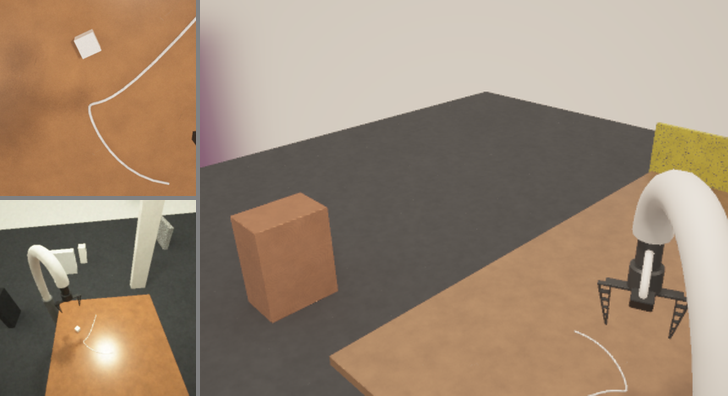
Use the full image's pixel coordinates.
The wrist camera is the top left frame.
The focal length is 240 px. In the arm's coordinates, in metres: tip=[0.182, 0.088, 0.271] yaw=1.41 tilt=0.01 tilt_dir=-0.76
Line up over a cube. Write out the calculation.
Cube: at (87, 44)
Spot straight below the gripper: (86, 44)
Error right in the image ≈ 0.001 m
Error up in the image ≈ 0.001 m
Image right, in the arm's axes = (cos(yaw), sin(yaw)) = (cos(1.41), sin(1.41)) = (0.160, 0.987)
Image up, in the arm's axes = (-sin(yaw), cos(yaw)) = (-0.987, 0.160)
Move = error right * image right + error up * image up = 0.001 * (0.160, 0.987) + 0.001 * (-0.987, 0.160) = (-0.001, 0.001) m
Goal = tip + move = (0.182, 0.088) + (-0.001, 0.001) = (0.181, 0.089) m
Distance to move = sqrt((-0.001)^2 + 0.001^2) = 0.001 m
Lined up already (within 0.02 m)? 0.001 < 0.02, so yes
